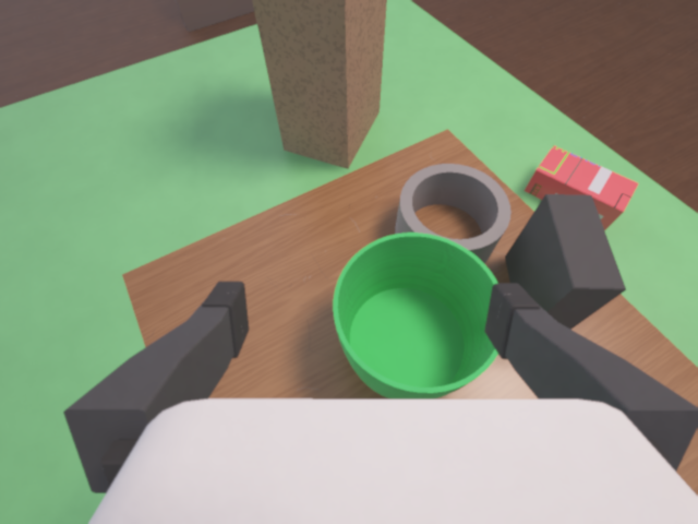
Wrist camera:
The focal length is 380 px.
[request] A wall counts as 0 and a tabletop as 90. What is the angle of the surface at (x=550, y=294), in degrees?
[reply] 0
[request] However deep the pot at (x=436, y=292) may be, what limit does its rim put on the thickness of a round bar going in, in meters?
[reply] 0.11
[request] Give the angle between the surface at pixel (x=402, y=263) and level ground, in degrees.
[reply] 84
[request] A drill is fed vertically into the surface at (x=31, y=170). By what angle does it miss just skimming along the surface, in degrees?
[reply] 90
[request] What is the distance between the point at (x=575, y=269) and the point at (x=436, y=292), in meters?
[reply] 0.11
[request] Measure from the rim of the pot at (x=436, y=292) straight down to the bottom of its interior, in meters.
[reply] 0.07
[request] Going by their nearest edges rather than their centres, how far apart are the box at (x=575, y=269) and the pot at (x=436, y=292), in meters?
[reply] 0.04
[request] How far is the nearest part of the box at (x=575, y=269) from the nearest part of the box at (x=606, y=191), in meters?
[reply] 0.07
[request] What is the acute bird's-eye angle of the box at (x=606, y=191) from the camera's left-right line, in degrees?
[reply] 38
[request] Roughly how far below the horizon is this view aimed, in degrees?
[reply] 60
